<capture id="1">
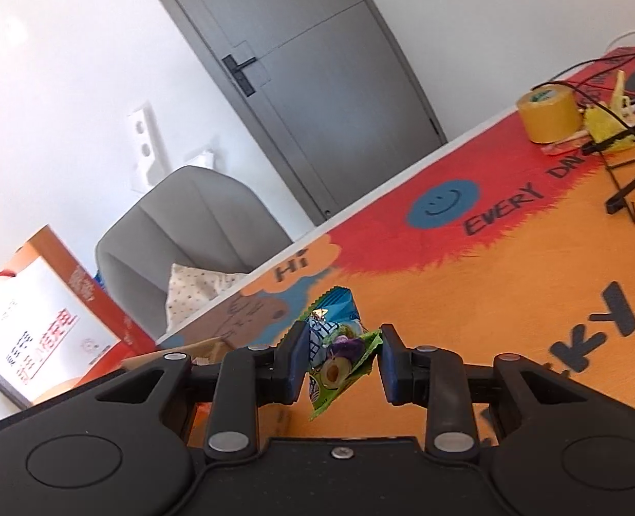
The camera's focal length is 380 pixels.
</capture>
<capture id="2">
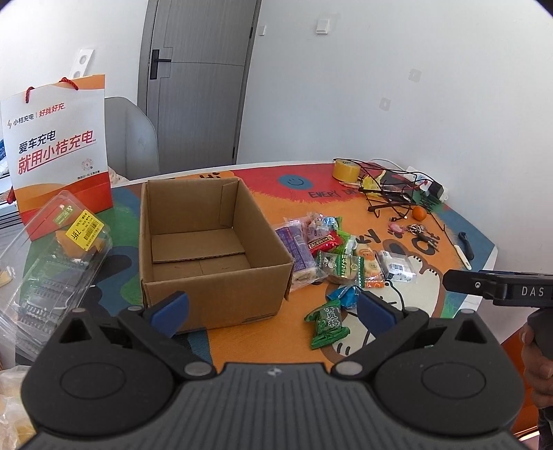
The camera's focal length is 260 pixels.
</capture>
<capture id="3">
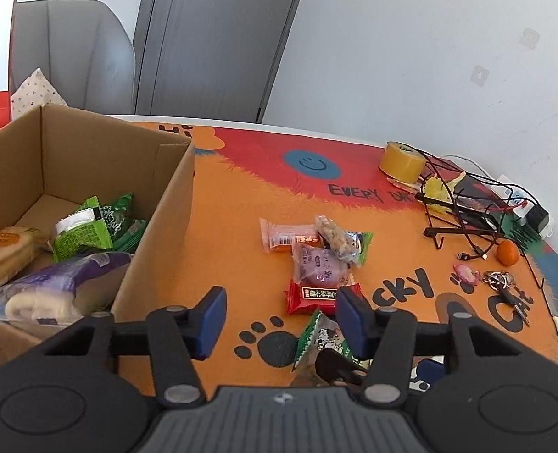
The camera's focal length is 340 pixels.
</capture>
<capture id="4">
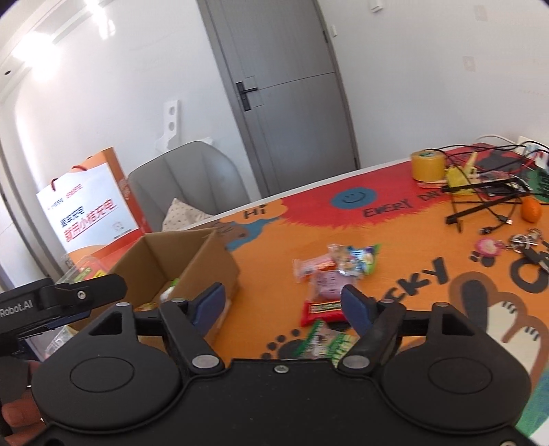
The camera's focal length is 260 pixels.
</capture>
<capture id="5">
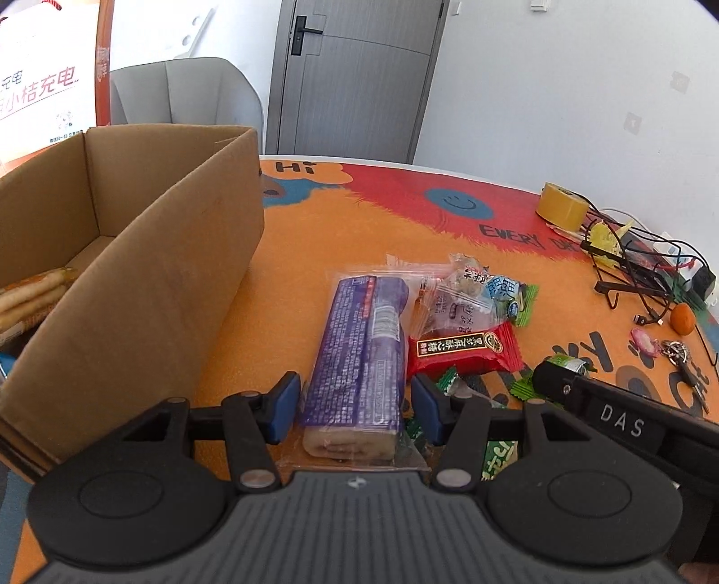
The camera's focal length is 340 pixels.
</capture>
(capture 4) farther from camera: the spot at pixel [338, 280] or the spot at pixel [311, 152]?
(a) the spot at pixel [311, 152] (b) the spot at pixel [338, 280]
(a) the spot at pixel [311, 152]
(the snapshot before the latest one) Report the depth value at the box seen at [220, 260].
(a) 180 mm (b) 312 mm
(b) 312 mm
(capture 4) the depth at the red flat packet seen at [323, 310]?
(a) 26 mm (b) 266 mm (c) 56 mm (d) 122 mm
(b) 266 mm
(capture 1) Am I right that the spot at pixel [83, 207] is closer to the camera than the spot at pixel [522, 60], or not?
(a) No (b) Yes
(a) No
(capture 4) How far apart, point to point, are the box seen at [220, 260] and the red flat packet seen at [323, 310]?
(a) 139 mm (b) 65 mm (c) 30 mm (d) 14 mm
(a) 139 mm
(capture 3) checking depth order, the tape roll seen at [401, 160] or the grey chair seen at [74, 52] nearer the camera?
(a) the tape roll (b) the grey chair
(a) the tape roll
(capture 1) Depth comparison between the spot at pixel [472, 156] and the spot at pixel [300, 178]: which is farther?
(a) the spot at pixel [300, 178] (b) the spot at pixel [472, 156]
(a) the spot at pixel [300, 178]
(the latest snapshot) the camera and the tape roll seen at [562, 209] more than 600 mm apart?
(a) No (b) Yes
(a) No
